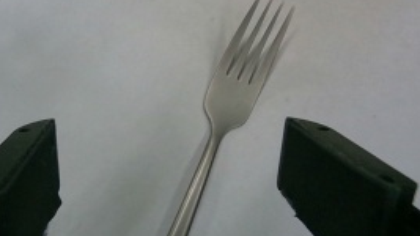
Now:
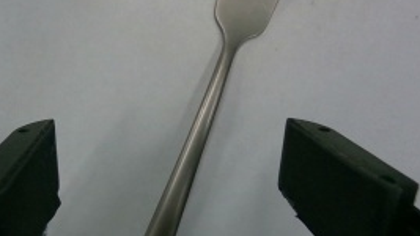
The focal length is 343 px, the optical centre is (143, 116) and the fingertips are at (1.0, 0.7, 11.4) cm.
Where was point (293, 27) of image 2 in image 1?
[270, 119]
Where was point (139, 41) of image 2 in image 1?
[138, 126]
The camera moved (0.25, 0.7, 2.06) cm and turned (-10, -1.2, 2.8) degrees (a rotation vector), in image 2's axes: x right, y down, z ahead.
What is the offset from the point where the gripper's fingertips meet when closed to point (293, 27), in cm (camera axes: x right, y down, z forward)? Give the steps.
Match in image 1: (270, 119)
Lens distortion: small
Without the rotation = (270, 119) rotated by (10, 1.2, -2.8) degrees = (279, 52)
Parallax in y = 52 - 27 = 25 px
Pixels from centre = 52 - 116 = -64 px
Depth = (focal length × move down - pixels from centre × move ahead) / parallax = (343 × 0.7 - (-64) × 2.06) / 25 = (240.1 - (-131.84)) / 25 = 371.94 / 25 = 14.9 cm
Right of the camera = (x - centre x) × depth / focal length = (293 - 143) × 14.9 / 343 = 6.5 cm
Down from the camera = (y - centre y) × depth / focal length = (27 - 116) × 14.9 / 343 = -3.9 cm
From the fingertips = (right, down, depth) - fingertips = (6.5, -3.9, 14.9) - (1.0, 0.7, 11.4) = (5.5, -4.6, 3.5) cm
Between the fingers? no
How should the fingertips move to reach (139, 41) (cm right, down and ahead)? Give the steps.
Match in image 1: (138, 126)
Lens distortion: small
Without the rotation = (138, 126) rotated by (10, 1.2, -2.8) degrees = (144, 66)
Parallax in y = 66 - 41 = 25 px
Pixels from centre = 66 - 116 = -50 px
Depth = (focal length × move down - pixels from centre × move ahead) / parallax = (343 × 0.7 - (-50) × 2.06) / 25 = (240.1 - (-103)) / 25 = 343.1 / 25 = 13.7 cm
Right of the camera = (x - centre x) × depth / focal length = (139 - 143) × 13.7 / 343 = -0.2 cm
Down from the camera = (y - centre y) × depth / focal length = (41 - 116) × 13.7 / 343 = -3.0 cm
From the fingertips = (right, down, depth) - fingertips = (-0.2, -3.0, 13.7) - (1.0, 0.7, 11.4) = (-1.2, -3.7, 2.3) cm
Between the fingers? no
